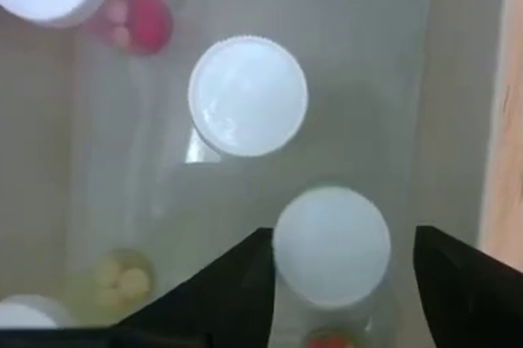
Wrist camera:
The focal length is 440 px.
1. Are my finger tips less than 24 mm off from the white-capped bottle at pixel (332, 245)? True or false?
true
